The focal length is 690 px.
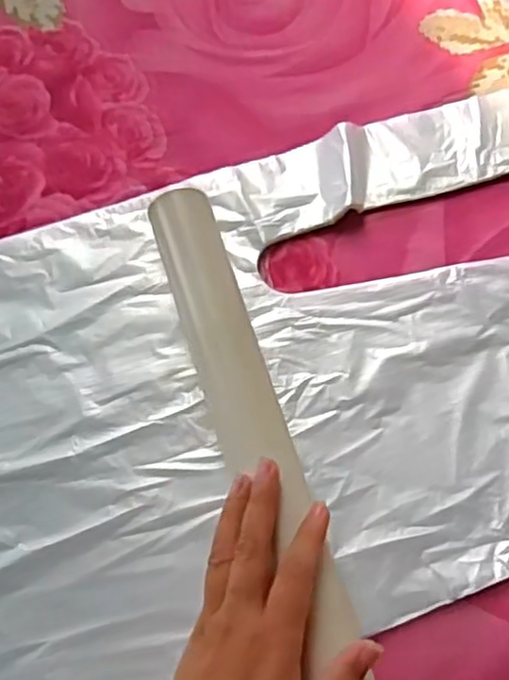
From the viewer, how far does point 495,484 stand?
38.8 cm

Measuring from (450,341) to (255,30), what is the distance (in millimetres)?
278

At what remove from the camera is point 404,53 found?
1.652 feet

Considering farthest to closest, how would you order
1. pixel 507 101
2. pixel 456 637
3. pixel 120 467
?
pixel 507 101
pixel 120 467
pixel 456 637

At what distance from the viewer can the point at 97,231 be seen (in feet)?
1.523

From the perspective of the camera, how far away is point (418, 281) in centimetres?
43.5

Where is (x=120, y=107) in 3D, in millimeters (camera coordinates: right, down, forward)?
(-93, -163, 504)

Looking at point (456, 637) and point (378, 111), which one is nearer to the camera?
point (456, 637)

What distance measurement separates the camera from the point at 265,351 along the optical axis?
0.425m

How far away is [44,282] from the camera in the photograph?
453mm

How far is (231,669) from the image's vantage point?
312 millimetres

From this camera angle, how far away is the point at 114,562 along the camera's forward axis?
1.281ft

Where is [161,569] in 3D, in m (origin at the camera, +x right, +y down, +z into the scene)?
(-0.052, 0.130, 0.390)

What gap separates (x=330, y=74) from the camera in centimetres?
49.9

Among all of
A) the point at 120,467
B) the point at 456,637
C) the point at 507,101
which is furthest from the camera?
the point at 507,101

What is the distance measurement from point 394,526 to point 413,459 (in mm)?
41

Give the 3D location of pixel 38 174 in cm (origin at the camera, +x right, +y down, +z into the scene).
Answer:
(-14.5, -11.2, 48.8)

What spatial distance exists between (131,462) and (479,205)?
0.281 metres

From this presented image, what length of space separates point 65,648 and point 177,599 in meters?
0.064

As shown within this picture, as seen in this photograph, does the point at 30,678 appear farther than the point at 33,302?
No

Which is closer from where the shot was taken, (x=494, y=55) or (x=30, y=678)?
(x=30, y=678)

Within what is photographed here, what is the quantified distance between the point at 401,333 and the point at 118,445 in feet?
0.608

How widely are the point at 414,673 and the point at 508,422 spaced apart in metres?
0.153
